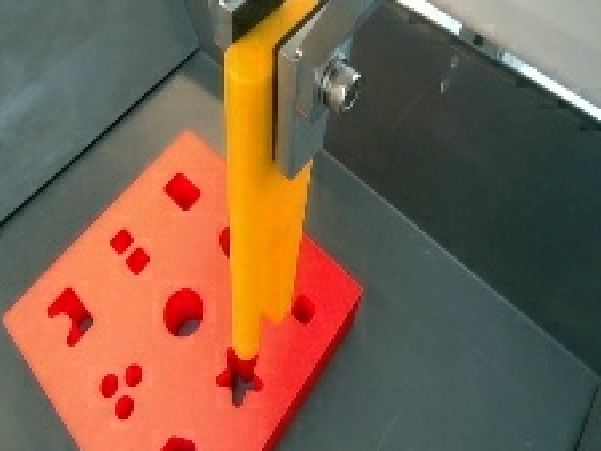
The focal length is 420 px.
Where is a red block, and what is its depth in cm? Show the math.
Position in the image: (126, 334)
Edges: (70, 246), (276, 440)
Apparent size = √((276 - 70)² + (440 - 246)²) = 283 px
Actual size ≈ 23.1 cm
Depth = focal length · actual size / apparent size = 420 · 23.1 / 283 = 34.3 cm
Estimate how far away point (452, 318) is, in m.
0.402
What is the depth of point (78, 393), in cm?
33.4
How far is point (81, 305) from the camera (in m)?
0.390
